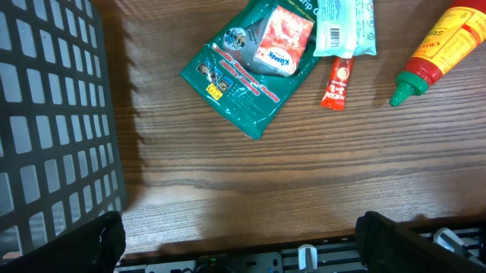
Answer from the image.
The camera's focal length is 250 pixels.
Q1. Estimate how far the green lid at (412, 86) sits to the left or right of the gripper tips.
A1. 22 cm to the right

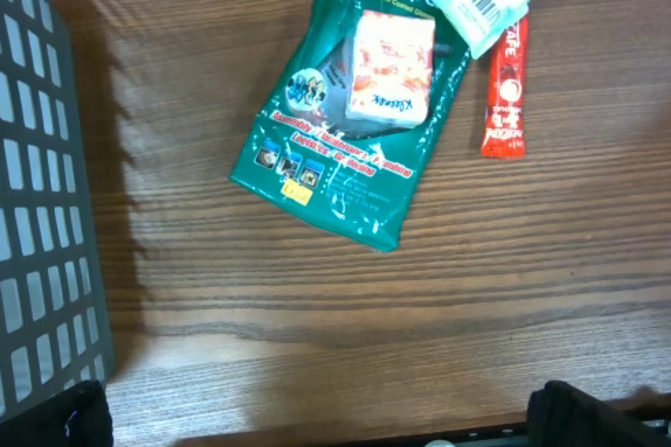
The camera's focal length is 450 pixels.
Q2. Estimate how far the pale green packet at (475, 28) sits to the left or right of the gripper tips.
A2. 11 cm to the right

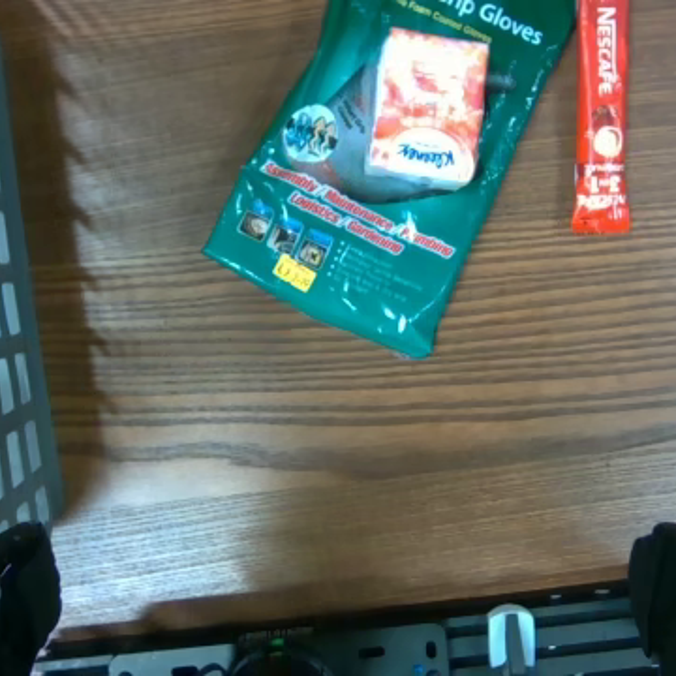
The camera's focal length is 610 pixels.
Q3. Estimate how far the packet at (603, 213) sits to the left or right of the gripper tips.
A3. 14 cm to the right

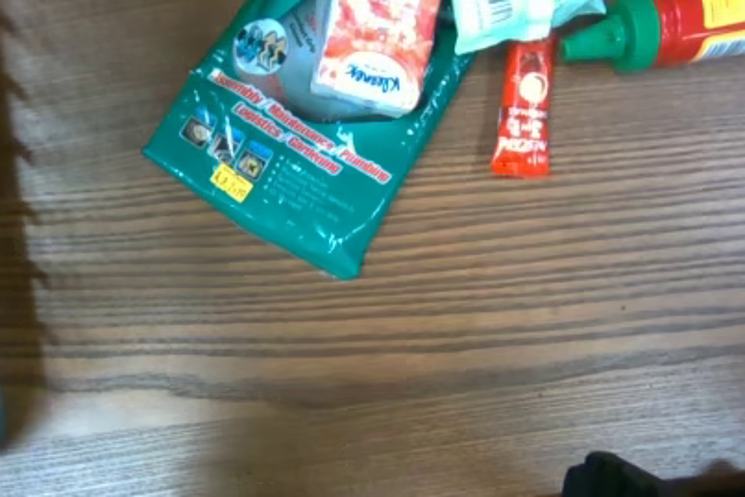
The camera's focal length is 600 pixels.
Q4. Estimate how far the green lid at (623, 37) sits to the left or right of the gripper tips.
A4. 18 cm to the right

